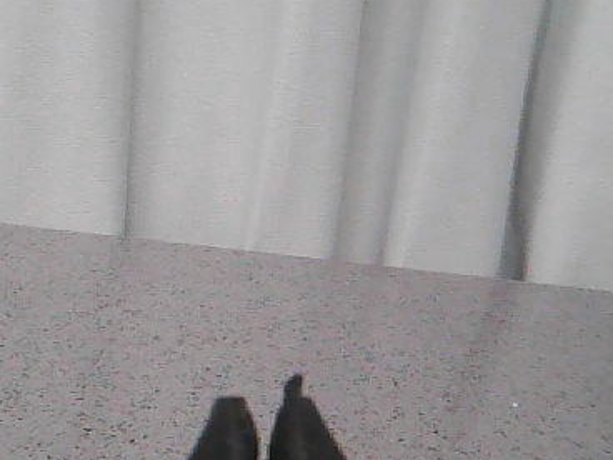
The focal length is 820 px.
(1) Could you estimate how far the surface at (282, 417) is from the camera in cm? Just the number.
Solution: 10.6
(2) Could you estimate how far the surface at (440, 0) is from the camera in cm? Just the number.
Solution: 57.2
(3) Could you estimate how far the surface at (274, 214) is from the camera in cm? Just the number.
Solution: 60.0
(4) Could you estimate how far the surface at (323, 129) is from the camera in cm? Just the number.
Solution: 58.4
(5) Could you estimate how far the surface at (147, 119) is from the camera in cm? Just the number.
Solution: 60.1
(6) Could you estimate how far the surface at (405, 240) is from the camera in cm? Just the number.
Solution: 62.9
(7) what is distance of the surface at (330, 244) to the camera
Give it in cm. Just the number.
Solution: 62.0
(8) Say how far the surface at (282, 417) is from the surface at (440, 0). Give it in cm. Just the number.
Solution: 50.9
